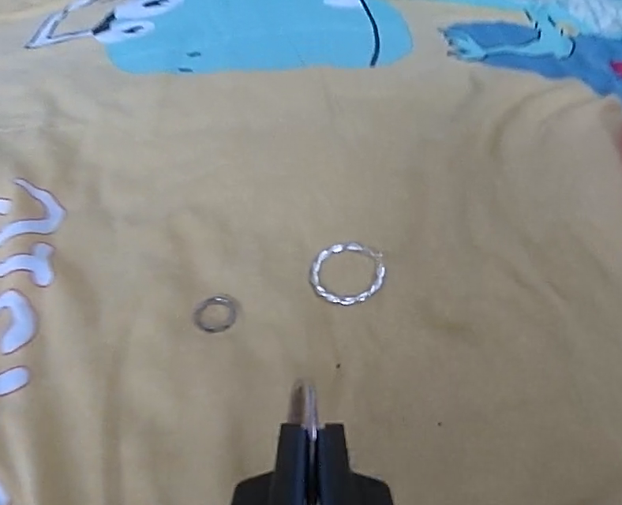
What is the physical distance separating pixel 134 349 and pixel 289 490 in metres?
0.175

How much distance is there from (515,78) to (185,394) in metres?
0.388

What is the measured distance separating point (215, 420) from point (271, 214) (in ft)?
0.437

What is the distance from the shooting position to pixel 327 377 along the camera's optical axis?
0.227 meters

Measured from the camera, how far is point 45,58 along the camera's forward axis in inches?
18.63

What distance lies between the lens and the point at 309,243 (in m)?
0.281

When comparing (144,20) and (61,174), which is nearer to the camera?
(61,174)

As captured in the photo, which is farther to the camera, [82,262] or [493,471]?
[82,262]

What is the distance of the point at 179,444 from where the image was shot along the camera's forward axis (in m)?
0.201

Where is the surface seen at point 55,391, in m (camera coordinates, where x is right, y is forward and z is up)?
(-0.131, 0.215, -0.068)

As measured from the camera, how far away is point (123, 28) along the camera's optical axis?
19.99 inches

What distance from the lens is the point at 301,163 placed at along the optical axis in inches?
12.74

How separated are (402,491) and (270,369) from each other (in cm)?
8.6

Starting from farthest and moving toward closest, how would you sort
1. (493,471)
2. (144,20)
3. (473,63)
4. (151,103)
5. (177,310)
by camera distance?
(144,20) → (473,63) → (151,103) → (177,310) → (493,471)

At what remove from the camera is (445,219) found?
290 millimetres

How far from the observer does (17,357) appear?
22.6 centimetres

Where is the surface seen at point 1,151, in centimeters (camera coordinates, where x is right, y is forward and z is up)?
(-26.3, 34.9, 9.5)
